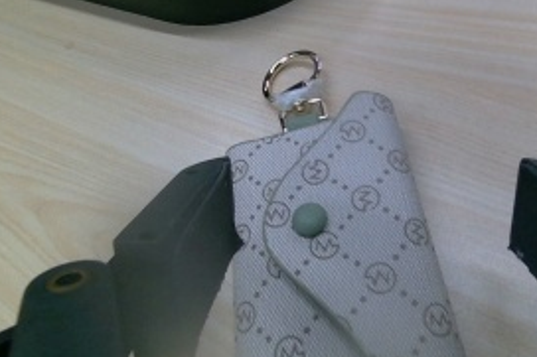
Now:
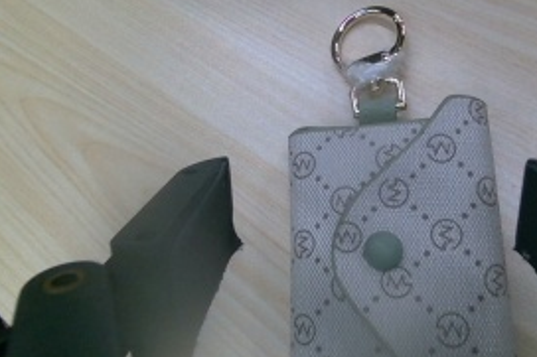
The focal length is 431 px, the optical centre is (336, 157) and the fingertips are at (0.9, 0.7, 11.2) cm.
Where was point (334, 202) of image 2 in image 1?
[266, 193]
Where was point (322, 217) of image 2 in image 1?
[256, 209]
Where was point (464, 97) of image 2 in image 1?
[369, 93]
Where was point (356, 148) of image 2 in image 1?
[282, 149]
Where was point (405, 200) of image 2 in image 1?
[326, 176]
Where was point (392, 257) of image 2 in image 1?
[318, 224]
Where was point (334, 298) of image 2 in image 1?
[271, 277]
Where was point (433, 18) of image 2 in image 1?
[344, 55]
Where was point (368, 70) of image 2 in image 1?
[291, 93]
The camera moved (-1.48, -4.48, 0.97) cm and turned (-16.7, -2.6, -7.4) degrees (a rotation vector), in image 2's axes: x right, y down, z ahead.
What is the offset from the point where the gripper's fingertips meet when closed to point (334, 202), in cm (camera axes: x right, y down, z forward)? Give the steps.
Same point in image 1: (266, 193)
Lens distortion: small
Corrected for the turn = (266, 193) rotated by (16.7, 2.6, 7.4) degrees = (289, 58)
Disparity in y = 58 − 202 = -144 px
Pixels from centre = 58 − 157 = -99 px
Depth = (focal length × move down − pixels from centre × move ahead) / disparity = (431 × (-4.48) − (-99) × 0.97) / (-144) = (-1930.88 − (-96.03)) / (-144) = -1834.85 / (-144) = 12.7 cm
Right of the camera = (x − centre x) × depth / focal length = (334 − 336) × 12.7 / 431 = -0.1 cm
Down from the camera = (y − centre y) × depth / focal length = (202 − 157) × 12.7 / 431 = 1.3 cm
Offset = (right, down, depth) − fingertips = (-0.1, 1.3, 12.7) − (0.9, 0.7, 11.2) = (-1.0, 0.6, 1.5) cm
If I closed now, would that point be between the fingertips? maybe
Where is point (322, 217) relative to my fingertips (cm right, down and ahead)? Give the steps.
Same point in image 1: (256, 209)
Lens distortion: small
Corrected for the turn = (256, 209) rotated by (16.7, 2.6, 7.4) degrees = (278, 73)
Disparity in y = 73 − 217 = -144 px
Pixels from centre = 73 − 157 = -84 px
Depth = (focal length × move down − pixels from centre × move ahead) / disparity = (431 × (-4.48) − (-84) × 0.97) / (-144) = (-1930.88 − (-81.48)) / (-144) = -1849.4 / (-144) = 12.8 cm
Right of the camera = (x − centre x) × depth / focal length = (322 − 336) × 12.8 / 431 = -0.4 cm
Down from the camera = (y − centre y) × depth / focal length = (217 − 157) × 12.8 / 431 = 1.8 cm
Offset = (right, down, depth) − fingertips = (-0.4, 1.8, 12.8) − (0.9, 0.7, 11.2) = (-1.3, 1.1, 1.6) cm
If I closed now, would that point be between the fingertips? maybe
